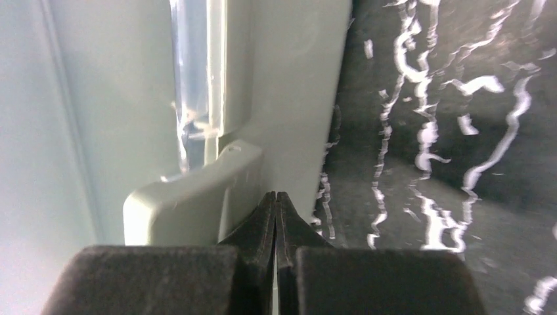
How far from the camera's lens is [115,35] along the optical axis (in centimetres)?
12.1

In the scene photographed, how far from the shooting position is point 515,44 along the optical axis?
0.125 metres

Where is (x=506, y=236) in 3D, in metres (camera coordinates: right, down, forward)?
(0.119, 0.040, 0.147)

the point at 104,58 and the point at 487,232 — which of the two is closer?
the point at 104,58

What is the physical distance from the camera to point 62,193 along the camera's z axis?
0.127 meters

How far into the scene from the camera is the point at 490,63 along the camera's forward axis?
132 mm

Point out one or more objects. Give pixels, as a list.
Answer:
- grey latch (198, 190)

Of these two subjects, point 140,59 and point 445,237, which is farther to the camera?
point 445,237

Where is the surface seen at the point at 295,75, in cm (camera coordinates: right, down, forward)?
(1.0, -4.9, 16.5)

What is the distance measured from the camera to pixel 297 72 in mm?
166

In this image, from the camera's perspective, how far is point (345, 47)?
0.180 m

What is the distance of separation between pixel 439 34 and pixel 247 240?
140mm

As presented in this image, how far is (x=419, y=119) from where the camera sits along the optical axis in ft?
0.529

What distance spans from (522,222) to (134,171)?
0.646ft

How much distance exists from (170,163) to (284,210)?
0.076m

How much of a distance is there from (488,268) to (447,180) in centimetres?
5.3

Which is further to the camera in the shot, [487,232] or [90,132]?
[487,232]

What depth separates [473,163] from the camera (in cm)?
14.8
